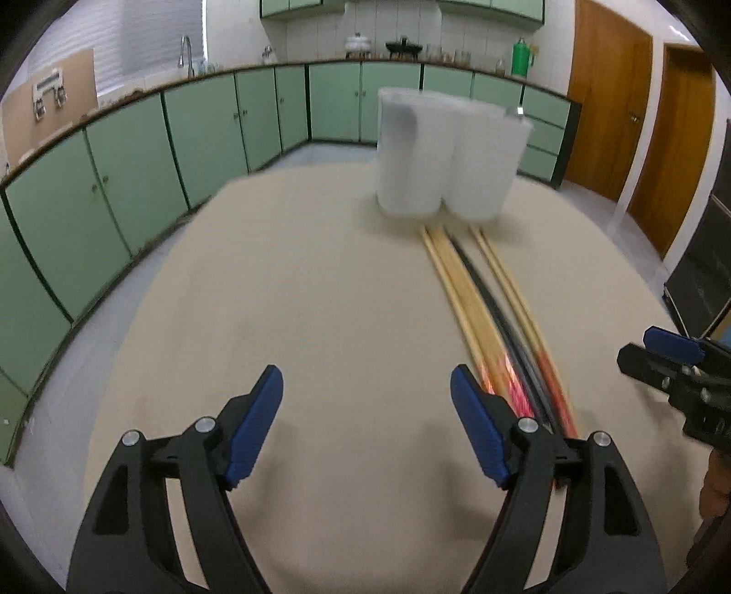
the spot at pixel 400,293 distance from viewpoint - 19.9 centimetres
depth reading for the spot at pixel 187,146 - 104.6 centimetres
the spot at pixel 420,94 observed depth - 22.7 centimetres
the spot at pixel 379,455 distance to camera - 12.2 centimetres
